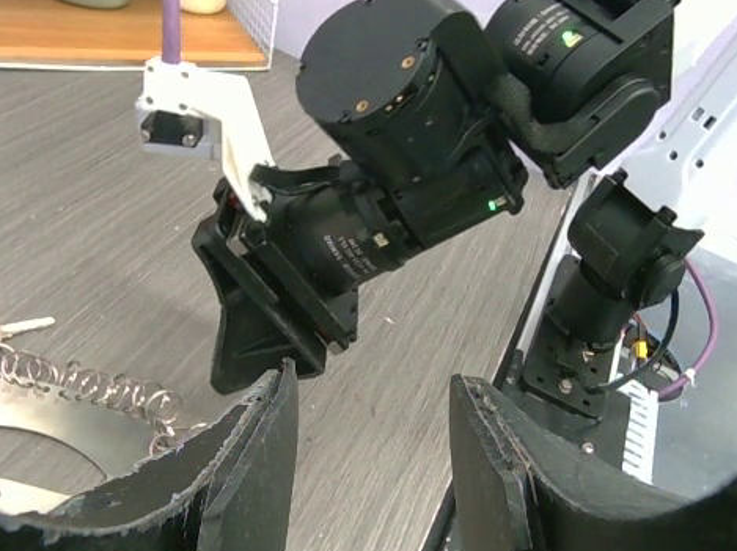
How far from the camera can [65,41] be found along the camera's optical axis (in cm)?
67.6

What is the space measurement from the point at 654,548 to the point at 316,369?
0.29 metres

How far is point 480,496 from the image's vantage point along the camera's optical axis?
4.10 inches

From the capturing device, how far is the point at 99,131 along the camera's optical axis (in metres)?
0.60

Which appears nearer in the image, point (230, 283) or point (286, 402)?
point (286, 402)

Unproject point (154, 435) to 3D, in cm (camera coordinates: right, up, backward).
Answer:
(-13.2, -9.9, -37.9)

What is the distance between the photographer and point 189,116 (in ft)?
0.89

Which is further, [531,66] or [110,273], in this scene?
[110,273]

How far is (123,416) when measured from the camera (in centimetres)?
38.4

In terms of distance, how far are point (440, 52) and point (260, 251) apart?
11.9 cm

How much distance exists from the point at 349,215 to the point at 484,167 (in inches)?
2.61

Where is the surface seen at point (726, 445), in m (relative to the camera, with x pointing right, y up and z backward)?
(0.298, -0.141, -0.491)

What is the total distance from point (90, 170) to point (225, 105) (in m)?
0.32

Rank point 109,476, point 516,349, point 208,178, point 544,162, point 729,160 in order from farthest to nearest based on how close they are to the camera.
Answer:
point 208,178, point 516,349, point 729,160, point 109,476, point 544,162

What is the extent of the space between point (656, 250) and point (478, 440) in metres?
0.39

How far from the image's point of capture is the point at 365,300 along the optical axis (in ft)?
1.69

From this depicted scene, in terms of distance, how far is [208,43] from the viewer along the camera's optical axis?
75.5cm

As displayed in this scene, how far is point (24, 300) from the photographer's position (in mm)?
431

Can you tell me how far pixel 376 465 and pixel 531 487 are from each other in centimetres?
33.9

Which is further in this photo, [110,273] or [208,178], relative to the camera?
[208,178]

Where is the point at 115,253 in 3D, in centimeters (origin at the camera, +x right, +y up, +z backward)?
(-19.5, 1.7, -48.5)

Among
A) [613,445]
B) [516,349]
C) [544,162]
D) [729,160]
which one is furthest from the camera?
[516,349]

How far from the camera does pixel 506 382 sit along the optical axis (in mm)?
484
